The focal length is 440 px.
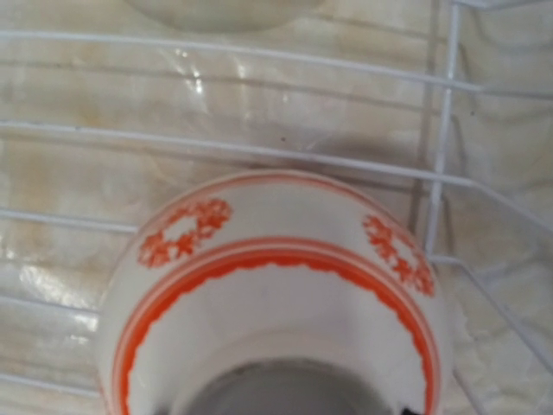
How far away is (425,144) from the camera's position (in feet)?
0.540

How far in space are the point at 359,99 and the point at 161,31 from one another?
7.8 centimetres

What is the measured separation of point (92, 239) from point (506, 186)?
167mm

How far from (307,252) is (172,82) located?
0.093 meters

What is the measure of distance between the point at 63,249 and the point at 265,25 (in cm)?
11.5

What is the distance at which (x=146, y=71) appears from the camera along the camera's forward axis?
0.513ft

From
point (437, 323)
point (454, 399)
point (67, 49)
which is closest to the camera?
point (437, 323)

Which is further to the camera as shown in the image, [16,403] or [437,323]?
[16,403]

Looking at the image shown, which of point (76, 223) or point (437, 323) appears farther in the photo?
point (76, 223)

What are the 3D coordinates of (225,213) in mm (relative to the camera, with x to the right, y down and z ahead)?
(-12, 2, 107)

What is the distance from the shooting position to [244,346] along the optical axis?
3.24 inches

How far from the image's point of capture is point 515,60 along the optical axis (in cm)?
16.4

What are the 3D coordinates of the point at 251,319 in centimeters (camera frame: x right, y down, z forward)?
(-0.4, 2.2, 8.7)

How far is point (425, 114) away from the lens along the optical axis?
0.164 meters

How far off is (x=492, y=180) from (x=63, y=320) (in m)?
0.181

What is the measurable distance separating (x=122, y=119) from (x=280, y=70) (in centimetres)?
6.1

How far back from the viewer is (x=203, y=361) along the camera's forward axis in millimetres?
83

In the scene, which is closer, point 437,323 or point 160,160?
point 437,323

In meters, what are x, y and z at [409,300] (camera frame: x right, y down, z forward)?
(0.033, 0.022, 0.101)

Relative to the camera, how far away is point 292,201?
0.365ft

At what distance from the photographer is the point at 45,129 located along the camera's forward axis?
0.511ft

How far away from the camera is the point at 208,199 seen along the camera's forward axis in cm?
11.4

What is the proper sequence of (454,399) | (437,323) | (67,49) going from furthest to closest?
(454,399)
(67,49)
(437,323)
